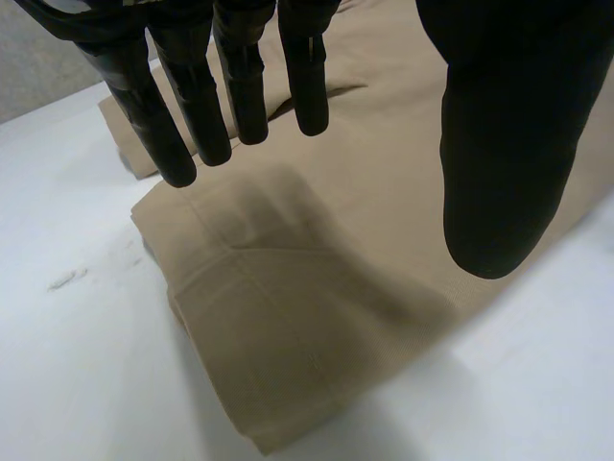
> What depth does the camera see the surface at column 86, row 106 at?
A) 0.60 metres
B) 0.33 metres
A)
> What is the distance between the camera and the surface at column 90, row 92?
A) 0.65 metres
B) 1.03 metres
A)
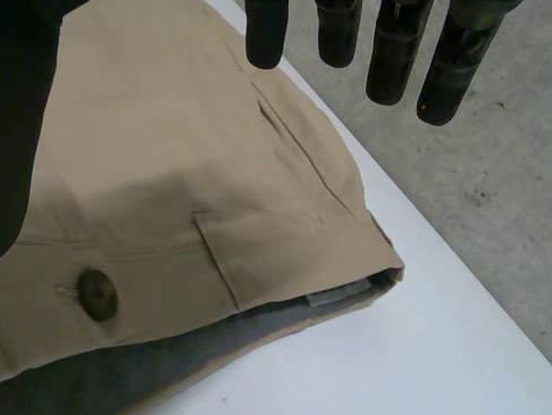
> What depth does the camera see the surface at column 498, row 223 at?
A) 0.29 metres
B) 0.14 metres
C) 0.61 metres
C)
> What is the distance between the camera and the surface at column 342, row 129?
A) 0.68 metres
B) 0.27 metres
C) 0.42 metres
D) 1.08 metres
A)
